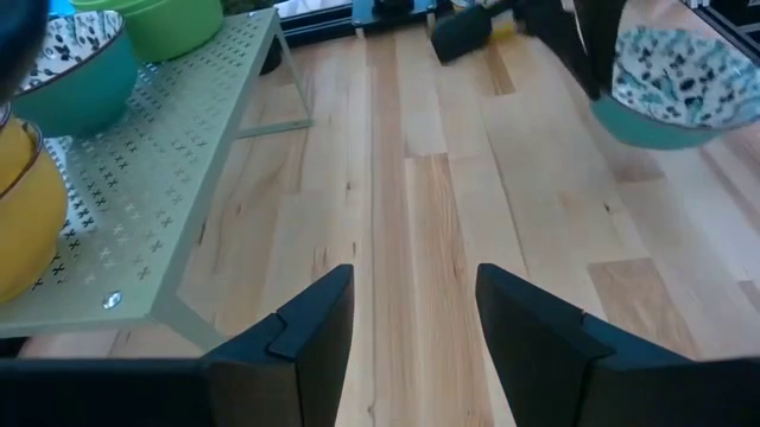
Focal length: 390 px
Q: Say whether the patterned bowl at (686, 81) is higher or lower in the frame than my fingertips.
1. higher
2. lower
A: 1.
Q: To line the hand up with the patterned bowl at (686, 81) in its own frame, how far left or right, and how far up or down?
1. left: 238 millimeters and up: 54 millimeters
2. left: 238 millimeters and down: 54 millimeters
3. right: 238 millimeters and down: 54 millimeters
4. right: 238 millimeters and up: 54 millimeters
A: 4.
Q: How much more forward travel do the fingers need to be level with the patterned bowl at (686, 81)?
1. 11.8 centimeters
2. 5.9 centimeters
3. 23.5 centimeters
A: 3.
